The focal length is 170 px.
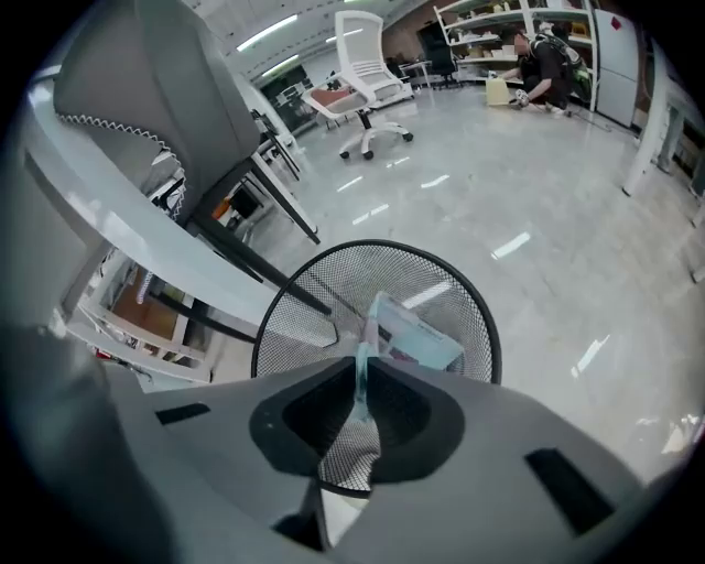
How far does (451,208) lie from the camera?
50.1cm

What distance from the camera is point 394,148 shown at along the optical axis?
3.058 feet

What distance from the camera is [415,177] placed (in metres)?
0.667

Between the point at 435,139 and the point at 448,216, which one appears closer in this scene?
the point at 448,216

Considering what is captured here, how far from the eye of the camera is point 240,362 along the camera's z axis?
543 mm

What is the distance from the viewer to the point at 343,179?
3.136 ft

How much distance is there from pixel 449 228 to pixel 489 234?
12.0cm

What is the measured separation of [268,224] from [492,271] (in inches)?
51.29

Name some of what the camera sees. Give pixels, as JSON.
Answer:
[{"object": "white office chair", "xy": [364, 65]}, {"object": "bin", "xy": [329, 286]}, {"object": "packet", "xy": [418, 336]}]

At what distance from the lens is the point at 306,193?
1.075 m

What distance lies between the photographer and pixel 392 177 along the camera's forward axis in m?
0.738

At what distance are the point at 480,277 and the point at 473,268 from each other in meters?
0.031

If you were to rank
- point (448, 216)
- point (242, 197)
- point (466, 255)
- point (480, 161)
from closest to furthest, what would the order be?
1. point (466, 255)
2. point (448, 216)
3. point (480, 161)
4. point (242, 197)

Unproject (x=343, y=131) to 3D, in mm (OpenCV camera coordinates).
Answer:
(-230, -2099, 1981)

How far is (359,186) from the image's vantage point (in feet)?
2.668

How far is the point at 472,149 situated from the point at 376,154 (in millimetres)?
602

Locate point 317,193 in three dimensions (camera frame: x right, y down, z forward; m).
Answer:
(-0.263, -0.524, 0.988)

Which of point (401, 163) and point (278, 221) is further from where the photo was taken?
point (278, 221)
